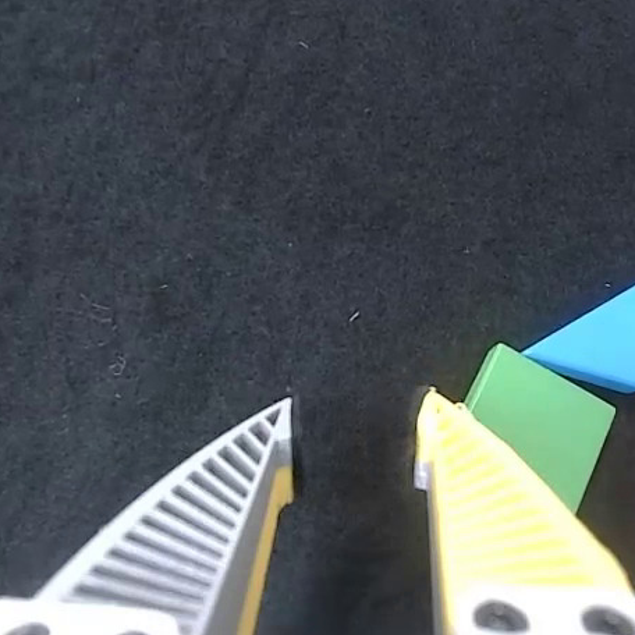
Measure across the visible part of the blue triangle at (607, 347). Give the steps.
Real span ≈ 2.4 cm
Edges: (588, 314), (634, 392)
Span in the image = √((634 - 588)² + (392 - 314)²) = 91 px
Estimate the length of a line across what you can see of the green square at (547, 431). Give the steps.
Real span ≈ 3.5 cm
Edges: (471, 387), (596, 460)
Span in the image = √((596 - 471)² + (460 - 387)²) = 145 px
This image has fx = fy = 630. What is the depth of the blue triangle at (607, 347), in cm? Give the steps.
Depth = focal length × real span / span in the image = 630 × 2.4 / 91 = 16.6 cm
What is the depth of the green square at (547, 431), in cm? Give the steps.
Depth = focal length × real span / span in the image = 630 × 3.5 / 145 = 15.2 cm
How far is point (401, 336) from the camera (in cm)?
17.2
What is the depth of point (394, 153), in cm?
19.1
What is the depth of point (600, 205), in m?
0.194
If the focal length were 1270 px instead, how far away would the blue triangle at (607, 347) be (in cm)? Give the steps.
Depth = focal length × real span / span in the image = 1270 × 2.4 / 91 = 33.5 cm
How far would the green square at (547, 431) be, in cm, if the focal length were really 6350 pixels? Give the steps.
Depth = focal length × real span / span in the image = 6350 × 3.5 / 145 = 153.3 cm
